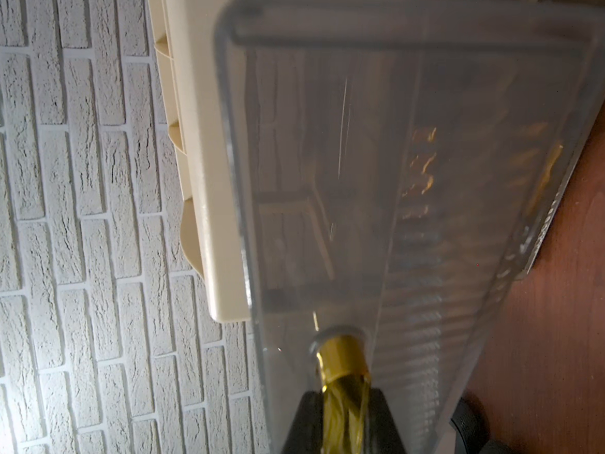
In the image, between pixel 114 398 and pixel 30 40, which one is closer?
pixel 30 40

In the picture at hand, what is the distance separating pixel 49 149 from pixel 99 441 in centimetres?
52.0

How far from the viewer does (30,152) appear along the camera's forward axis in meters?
0.636

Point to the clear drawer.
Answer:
[403, 151]

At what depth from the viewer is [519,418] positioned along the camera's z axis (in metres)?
0.301

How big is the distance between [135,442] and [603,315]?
83.8cm

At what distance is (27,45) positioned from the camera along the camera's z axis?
611 millimetres

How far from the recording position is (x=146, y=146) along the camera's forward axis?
665 mm

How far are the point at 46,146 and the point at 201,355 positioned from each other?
1.455 ft

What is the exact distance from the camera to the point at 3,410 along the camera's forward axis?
2.296 feet

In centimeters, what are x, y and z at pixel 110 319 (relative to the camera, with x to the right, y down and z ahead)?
(-34.8, 15.8, 70.7)

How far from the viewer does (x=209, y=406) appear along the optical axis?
0.781 metres

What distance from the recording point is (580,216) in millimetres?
222

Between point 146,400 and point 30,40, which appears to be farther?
point 146,400

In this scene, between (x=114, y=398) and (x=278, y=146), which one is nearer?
(x=278, y=146)

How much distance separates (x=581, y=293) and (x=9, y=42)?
820mm

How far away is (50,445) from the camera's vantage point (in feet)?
2.391

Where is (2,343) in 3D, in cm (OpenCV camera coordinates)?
(-50.5, 18.4, 67.9)
